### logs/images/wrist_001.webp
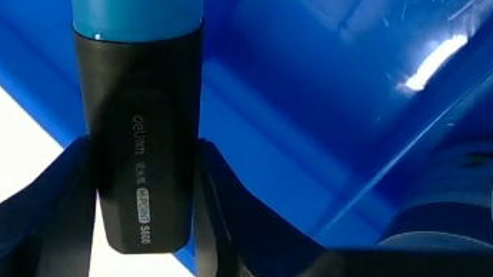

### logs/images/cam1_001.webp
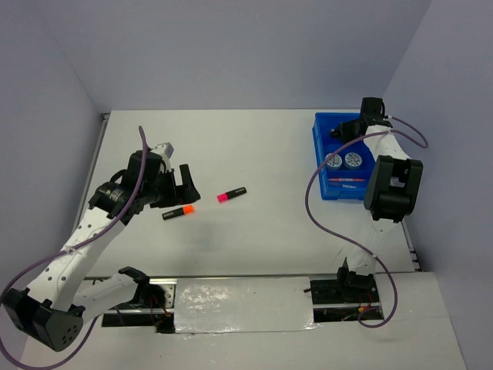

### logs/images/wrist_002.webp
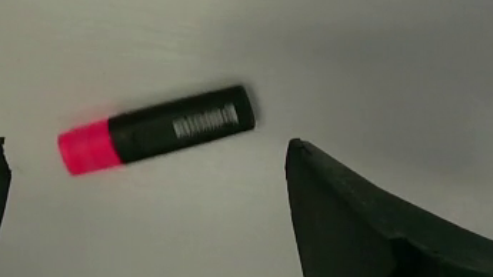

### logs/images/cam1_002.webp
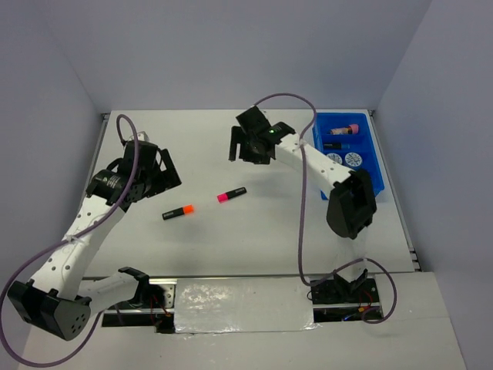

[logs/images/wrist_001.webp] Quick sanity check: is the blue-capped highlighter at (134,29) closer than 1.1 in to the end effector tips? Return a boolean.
False
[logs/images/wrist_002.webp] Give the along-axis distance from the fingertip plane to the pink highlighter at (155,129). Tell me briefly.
That'd be 3.3 in.
